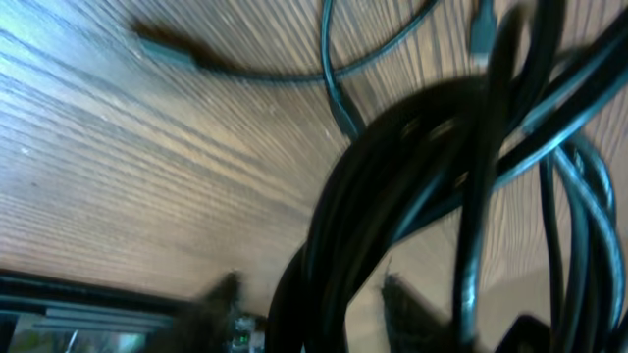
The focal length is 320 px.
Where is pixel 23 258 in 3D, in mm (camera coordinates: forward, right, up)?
(229, -211, -59)

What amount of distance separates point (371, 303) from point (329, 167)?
0.448 meters

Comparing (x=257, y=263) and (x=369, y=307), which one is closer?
(x=257, y=263)

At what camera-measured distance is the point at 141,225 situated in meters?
0.232

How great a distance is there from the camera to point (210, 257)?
296 millimetres

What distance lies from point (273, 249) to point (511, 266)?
56.7cm

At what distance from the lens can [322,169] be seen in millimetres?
233

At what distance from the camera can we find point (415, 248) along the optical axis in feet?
1.361

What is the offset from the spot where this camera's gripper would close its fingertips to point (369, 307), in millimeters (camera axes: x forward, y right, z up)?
(518, 106, -218)

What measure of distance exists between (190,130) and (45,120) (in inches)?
2.55

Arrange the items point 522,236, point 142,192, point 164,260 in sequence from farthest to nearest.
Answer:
point 522,236 → point 164,260 → point 142,192

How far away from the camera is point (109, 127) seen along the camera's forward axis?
0.529 ft

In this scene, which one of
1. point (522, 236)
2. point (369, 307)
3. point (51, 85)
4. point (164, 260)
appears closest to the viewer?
point (51, 85)

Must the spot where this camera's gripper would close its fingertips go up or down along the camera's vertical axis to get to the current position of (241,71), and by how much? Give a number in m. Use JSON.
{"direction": "up", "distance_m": 0.085}

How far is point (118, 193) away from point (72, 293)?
13.9 cm

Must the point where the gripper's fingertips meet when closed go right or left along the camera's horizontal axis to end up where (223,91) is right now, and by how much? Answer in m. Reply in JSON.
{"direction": "left", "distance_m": 0.046}

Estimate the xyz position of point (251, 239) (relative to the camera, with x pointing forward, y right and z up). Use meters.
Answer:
(0.290, -0.058, -0.057)

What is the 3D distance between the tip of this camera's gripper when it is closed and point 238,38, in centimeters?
11.1

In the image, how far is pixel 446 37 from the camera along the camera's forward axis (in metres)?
0.169

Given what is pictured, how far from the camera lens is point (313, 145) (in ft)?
0.690

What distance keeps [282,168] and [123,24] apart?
0.401 ft

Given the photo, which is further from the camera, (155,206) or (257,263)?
(257,263)

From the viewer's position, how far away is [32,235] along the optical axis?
0.212 meters

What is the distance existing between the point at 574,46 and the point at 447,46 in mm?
93

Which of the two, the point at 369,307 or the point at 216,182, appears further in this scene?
the point at 369,307

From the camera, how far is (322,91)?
6.98 inches

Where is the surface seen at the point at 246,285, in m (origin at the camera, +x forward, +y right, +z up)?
(0.372, -0.080, -0.127)
